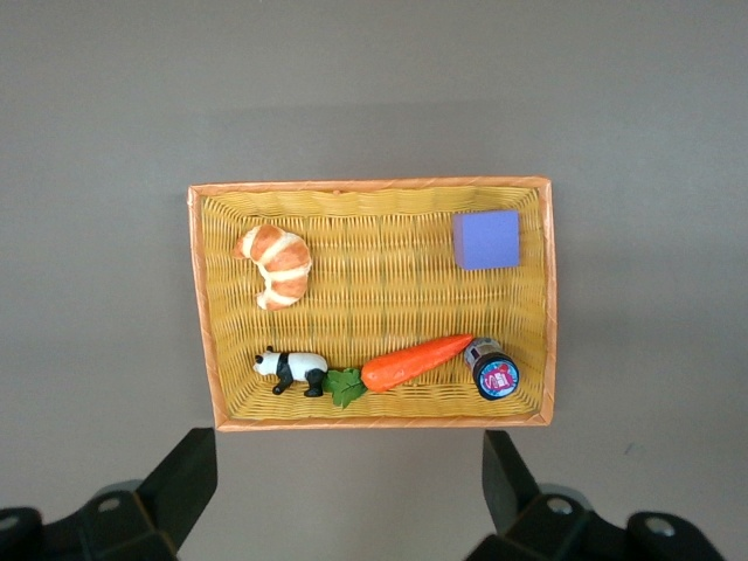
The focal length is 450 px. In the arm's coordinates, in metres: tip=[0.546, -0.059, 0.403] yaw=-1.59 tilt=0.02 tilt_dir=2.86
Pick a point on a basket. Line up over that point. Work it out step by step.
Basket: pixel (388, 291)
Spot straight below the gripper: (371, 299)
Gap right in the picture ≈ 0.021 m
Gap up in the picture ≈ 0.009 m
Picture right, in the arm's axes = (cos(yaw), sin(yaw)) = (cos(-1.59), sin(-1.59)) = (-0.019, -1.000)
Picture up, in the arm's axes = (-sin(yaw), cos(yaw)) = (1.000, -0.019)
Move = gap right × picture right + gap up × picture up = 0.021 × (-0.019, -1.000) + 0.009 × (1.000, -0.019) = (0.009, -0.021) m
Goal = tip + move = (0.546, -0.059) + (0.009, -0.021) = (0.555, -0.080) m
Length of the move = √(0.009² + (-0.021)²) = 0.023 m
Lined up before moving (within 0.02 m)? 0.023 ≥ 0.02, so no
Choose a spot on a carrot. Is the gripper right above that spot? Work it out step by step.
Carrot: pixel (399, 367)
Spot straight below the gripper: (371, 299)
Gap right in the picture ≈ 0.031 m
Gap up in the picture ≈ -0.079 m
Picture right, in the arm's axes = (cos(yaw), sin(yaw)) = (cos(-1.59), sin(-1.59)) = (-0.019, -1.000)
Picture up, in the arm's axes = (-sin(yaw), cos(yaw)) = (1.000, -0.019)
Move = gap right × picture right + gap up × picture up = 0.031 × (-0.019, -1.000) + (-0.079) × (1.000, -0.019) = (-0.080, -0.029) m
Goal = tip + move = (0.546, -0.059) + (-0.080, -0.029) = (0.466, -0.088) m
Length of the move = √((-0.080)² + (-0.029)²) = 0.085 m
Lined up (within 0.02 m)? 0.085 ≥ 0.02, so no
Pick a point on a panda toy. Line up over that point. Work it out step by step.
Panda toy: pixel (299, 367)
Spot straight below the gripper: (371, 299)
Gap right in the picture ≈ -0.089 m
Gap up in the picture ≈ -0.078 m
Picture right, in the arm's axes = (cos(yaw), sin(yaw)) = (cos(-1.59), sin(-1.59)) = (-0.019, -1.000)
Picture up, in the arm's axes = (-sin(yaw), cos(yaw)) = (1.000, -0.019)
Move = gap right × picture right + gap up × picture up = -0.089 × (-0.019, -1.000) + (-0.078) × (1.000, -0.019) = (-0.076, 0.090) m
Goal = tip + move = (0.546, -0.059) + (-0.076, 0.090) = (0.470, 0.031) m
Length of the move = √((-0.076)² + 0.090²) = 0.118 m
Lined up before moving (within 0.02 m)? 0.118 ≥ 0.02, so no
